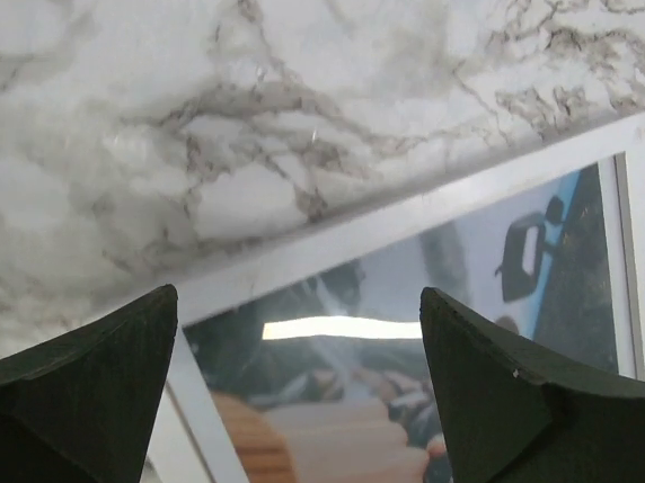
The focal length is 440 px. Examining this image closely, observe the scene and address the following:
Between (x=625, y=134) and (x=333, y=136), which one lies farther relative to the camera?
(x=625, y=134)

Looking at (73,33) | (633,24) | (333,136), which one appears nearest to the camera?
(73,33)

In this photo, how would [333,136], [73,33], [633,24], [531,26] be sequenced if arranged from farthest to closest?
[633,24], [531,26], [333,136], [73,33]

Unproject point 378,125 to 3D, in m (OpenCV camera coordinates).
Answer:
(0.031, -0.064, 0.242)

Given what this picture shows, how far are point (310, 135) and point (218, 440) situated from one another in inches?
7.08

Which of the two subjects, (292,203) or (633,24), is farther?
(633,24)

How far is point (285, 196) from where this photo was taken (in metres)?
0.235

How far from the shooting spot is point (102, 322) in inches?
4.29

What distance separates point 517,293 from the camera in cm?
29.3

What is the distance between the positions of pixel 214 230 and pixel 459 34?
173 millimetres

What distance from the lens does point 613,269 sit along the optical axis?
31.3cm

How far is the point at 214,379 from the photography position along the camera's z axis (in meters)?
0.244

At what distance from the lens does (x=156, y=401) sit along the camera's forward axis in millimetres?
128

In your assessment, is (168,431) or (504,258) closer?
(168,431)

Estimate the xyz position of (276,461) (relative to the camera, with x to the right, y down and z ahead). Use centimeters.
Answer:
(-2.8, 13.3, 26.6)

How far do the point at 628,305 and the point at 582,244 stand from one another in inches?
2.87

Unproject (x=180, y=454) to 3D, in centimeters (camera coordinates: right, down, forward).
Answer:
(-8.0, 12.0, 24.7)

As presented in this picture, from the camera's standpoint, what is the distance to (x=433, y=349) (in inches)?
5.26

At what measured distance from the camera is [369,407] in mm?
277

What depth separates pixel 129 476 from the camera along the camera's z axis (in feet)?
0.360

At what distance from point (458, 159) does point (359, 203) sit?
0.219ft

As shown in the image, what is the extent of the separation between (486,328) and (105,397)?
8.9 cm

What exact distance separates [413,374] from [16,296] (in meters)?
0.225
